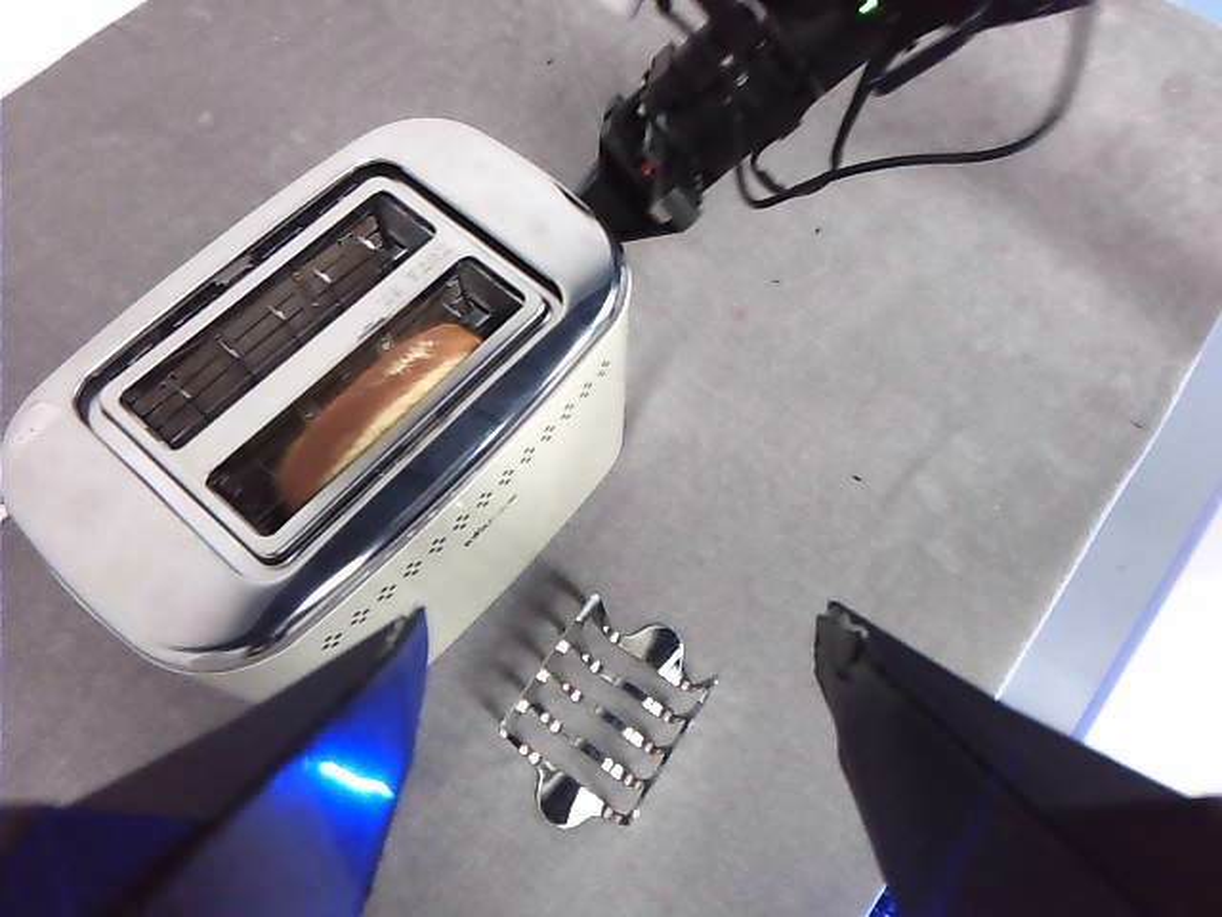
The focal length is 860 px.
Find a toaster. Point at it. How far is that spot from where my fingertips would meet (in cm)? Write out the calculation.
Where the fingertips would meet: pixel (624, 634), depth ≈ 13.3 cm
Toaster: pixel (333, 434), depth ≈ 33.4 cm
Forward = object depth − fingertip depth = 33.4 − 13.3 = 20.1 cm
Right of the fingertips ≈ -11.2 cm
Down from the fingertips ≈ -3.7 cm
Distance = √(forward² + right² + down²) = √(20.1² + (-11.2)² + (-3.7)²) = 23.3 cm
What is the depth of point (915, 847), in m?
0.101
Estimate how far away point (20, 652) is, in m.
0.480
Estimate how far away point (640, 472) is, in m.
0.527
